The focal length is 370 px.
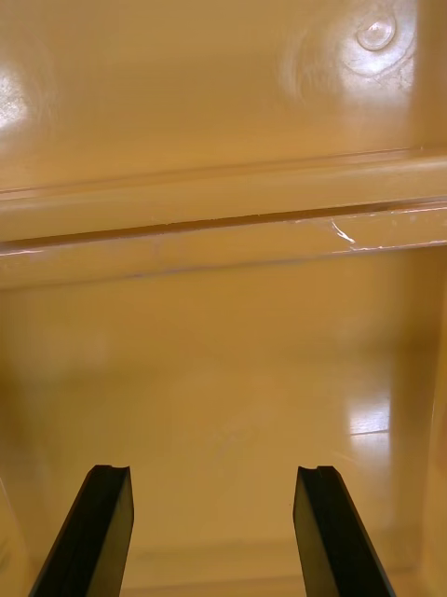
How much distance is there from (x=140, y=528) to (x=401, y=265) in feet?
0.84

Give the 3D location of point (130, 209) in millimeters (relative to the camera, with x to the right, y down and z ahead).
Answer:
(-32, -33, 137)

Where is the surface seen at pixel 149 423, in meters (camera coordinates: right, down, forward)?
(-0.043, 0.082, 0.241)

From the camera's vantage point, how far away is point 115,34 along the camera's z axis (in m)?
0.17

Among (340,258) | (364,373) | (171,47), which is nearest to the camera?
(171,47)

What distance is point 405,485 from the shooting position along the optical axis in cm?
26.1

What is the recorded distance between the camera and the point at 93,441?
0.24 m

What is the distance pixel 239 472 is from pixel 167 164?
205mm

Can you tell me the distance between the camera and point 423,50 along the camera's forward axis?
0.18 metres

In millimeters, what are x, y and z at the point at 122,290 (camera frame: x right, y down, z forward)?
(-54, -4, 213)

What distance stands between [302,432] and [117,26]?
0.827 ft

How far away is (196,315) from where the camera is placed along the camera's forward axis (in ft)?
0.72

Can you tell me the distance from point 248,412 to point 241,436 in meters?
0.02

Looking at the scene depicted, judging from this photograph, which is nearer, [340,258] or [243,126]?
[243,126]

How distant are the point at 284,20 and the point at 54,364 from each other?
0.22m

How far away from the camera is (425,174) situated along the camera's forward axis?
0.13 m

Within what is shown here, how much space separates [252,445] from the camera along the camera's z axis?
248 mm

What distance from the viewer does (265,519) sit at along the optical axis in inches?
10.55

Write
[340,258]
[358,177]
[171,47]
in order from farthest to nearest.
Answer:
1. [340,258]
2. [171,47]
3. [358,177]

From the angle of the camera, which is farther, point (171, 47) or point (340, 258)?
point (340, 258)

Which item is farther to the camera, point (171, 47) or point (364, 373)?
point (364, 373)

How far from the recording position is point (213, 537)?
0.897 feet

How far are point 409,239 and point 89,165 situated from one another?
0.16 meters
